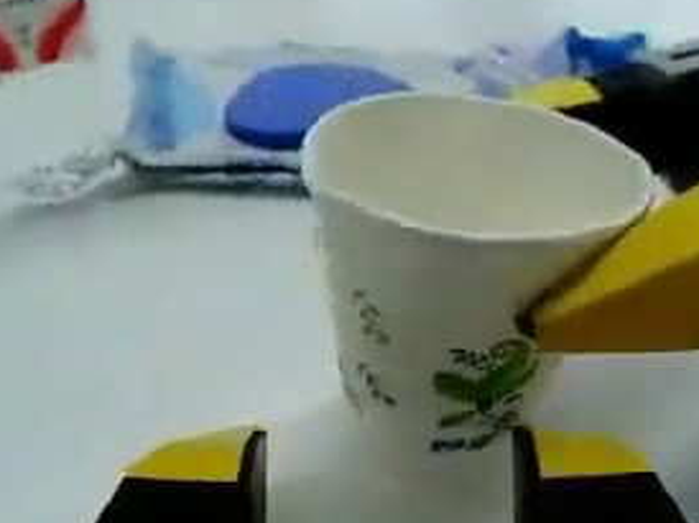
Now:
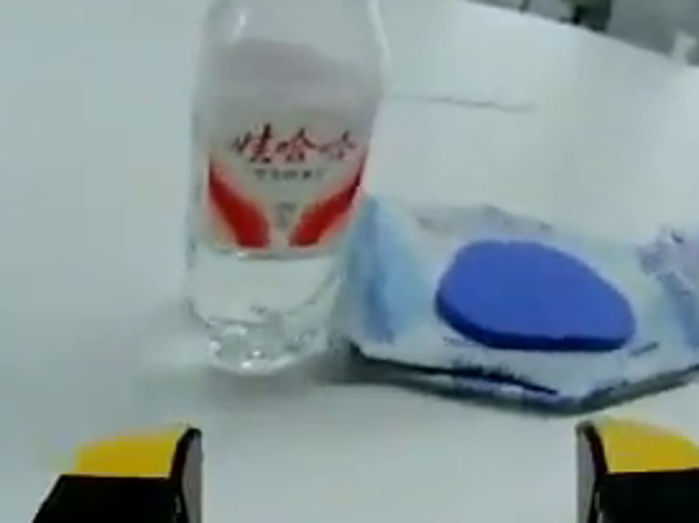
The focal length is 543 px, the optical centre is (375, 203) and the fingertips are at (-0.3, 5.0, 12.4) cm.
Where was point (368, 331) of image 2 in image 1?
[150, 146]
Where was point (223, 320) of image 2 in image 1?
[36, 169]
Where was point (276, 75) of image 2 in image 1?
out of view
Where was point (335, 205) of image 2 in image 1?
[66, 21]
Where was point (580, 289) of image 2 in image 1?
[373, 93]
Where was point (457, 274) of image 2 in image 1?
[244, 96]
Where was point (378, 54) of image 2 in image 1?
out of view
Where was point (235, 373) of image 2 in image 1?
[46, 204]
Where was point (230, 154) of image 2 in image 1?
out of view
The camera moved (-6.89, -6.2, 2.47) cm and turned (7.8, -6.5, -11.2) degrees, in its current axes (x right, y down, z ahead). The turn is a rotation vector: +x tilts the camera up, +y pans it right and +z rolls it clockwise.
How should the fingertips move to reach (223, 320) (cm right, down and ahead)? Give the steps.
Same point in image 1: (36, 169)
Lens distortion: too large to triangulate
Estimated depth ≈ 17.8 cm
Right of the camera ≈ -5.2 cm
Down from the camera ≈ 4.0 cm
Offset = (right, down, depth) − fingertips = (-5.2, 4.0, 17.8) − (-0.3, 5.0, 12.4) = (-4.9, -1.0, 5.4) cm
Between the fingers? no
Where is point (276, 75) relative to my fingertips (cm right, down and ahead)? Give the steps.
Same point in image 1: out of view, so can't triangulate
Estimated depth ≈ 13.6 cm
Right of the camera = (x − centre x) × depth / focal length = (276 − 375) × 13.6 / 543 = -2.5 cm
Down from the camera = (y − centre y) × depth / focal length = (75 − 203) × 13.6 / 543 = -3.2 cm
Offset = (right, down, depth) − fingertips = (-2.5, -3.2, 13.6) − (-0.3, 5.0, 12.4) = (-2.2, -8.2, 1.2) cm
Between the fingers? no
